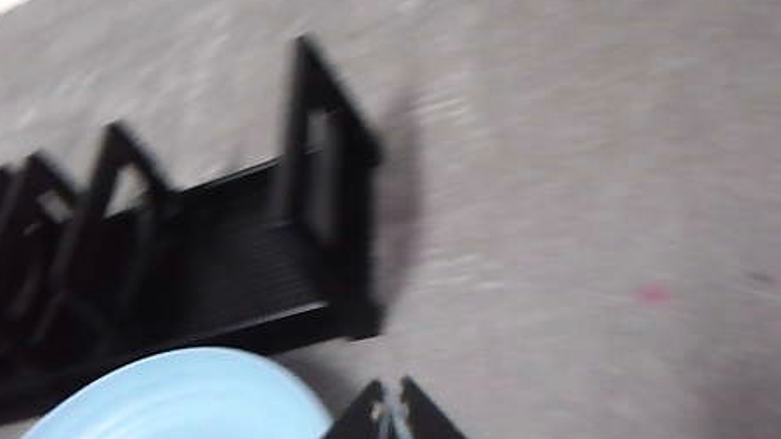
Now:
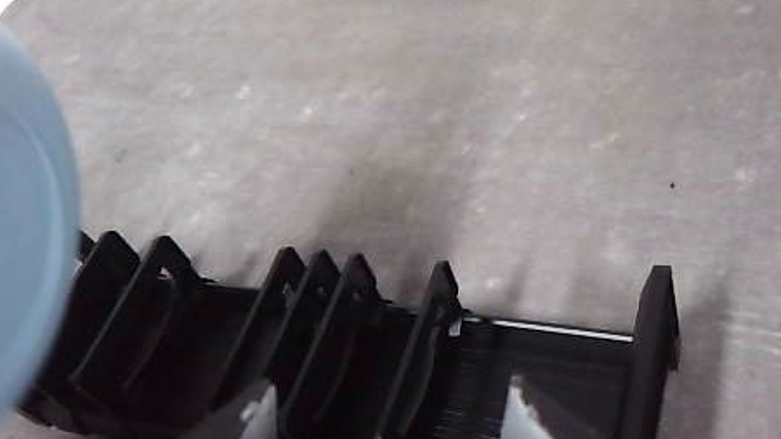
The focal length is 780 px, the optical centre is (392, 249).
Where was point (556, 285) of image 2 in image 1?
[269, 148]
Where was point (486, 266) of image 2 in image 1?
[207, 159]
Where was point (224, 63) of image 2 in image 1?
out of view
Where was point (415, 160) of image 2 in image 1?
[131, 112]
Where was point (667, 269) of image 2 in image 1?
[309, 39]
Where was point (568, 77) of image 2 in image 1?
out of view
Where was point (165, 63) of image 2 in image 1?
out of view
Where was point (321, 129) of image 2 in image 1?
[42, 125]
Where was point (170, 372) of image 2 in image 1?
out of view
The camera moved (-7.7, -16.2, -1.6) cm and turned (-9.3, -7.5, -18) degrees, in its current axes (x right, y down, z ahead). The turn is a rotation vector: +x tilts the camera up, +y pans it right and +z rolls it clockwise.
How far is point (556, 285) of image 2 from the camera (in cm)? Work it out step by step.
Same point in image 1: (269, 148)
Lens distortion: small
Without the rotation = (269, 148) rotated by (9.3, 7.5, 18) degrees = (426, 0)
Disparity in y = 0 − 285 = -285 px
Pixels from centre = 0 − 249 = -249 px
Depth = (focal length × move down − pixels from centre × move ahead) / disparity = (780 × (-16.2) − (-249) × (-1.6)) / (-285) = (-12636 − 398.4) / (-285) = -13034.4 / (-285) = 45.7 cm
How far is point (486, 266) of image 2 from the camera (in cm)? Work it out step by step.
Same point in image 1: (207, 159)
Lens distortion: small
Without the rotation = (207, 159) rotated by (9.3, 7.5, 18) degrees = (363, -6)
Disparity in y = -6 − 266 = -272 px
Pixels from centre = -6 − 249 = -255 px
Depth = (focal length × move down − pixels from centre × move ahead) / disparity = (780 × (-16.2) − (-255) × (-1.6)) / (-272) = (-12636 − 408) / (-272) = -13044 / (-272) = 48.0 cm
